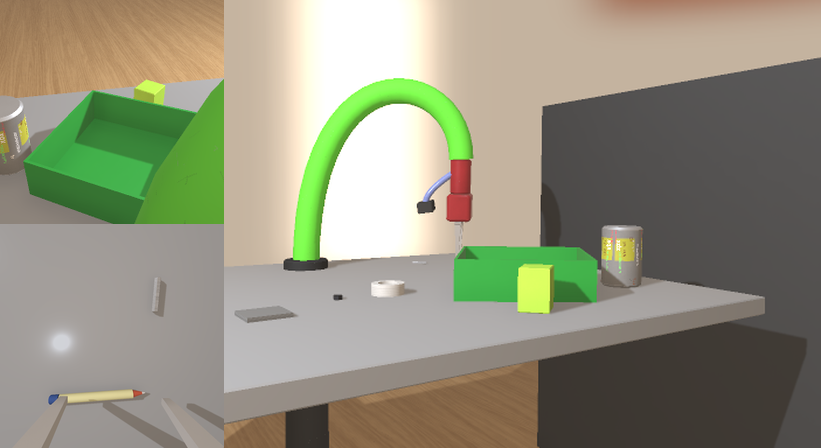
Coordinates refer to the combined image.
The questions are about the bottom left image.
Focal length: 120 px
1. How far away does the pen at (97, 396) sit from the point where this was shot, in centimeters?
12.2cm
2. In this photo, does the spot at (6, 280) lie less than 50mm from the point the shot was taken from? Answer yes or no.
no
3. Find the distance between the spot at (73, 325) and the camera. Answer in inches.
4.6in
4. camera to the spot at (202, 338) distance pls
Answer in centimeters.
13.5cm
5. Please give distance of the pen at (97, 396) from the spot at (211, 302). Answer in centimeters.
15.0cm
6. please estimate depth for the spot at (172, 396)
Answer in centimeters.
14.1cm
